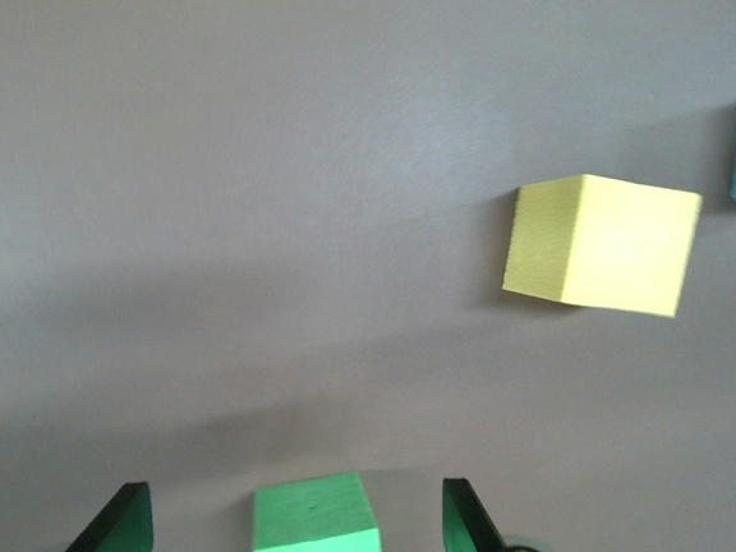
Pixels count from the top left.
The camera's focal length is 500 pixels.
**Question:** Shift needed to aim at the green block at (x=316, y=538), excluding any forward motion?
**Answer:** right 5 millimetres, down 63 millimetres

**Question:** how far away is the green block at (x=316, y=538) from the camera in this shot
**Answer:** ~243 millimetres

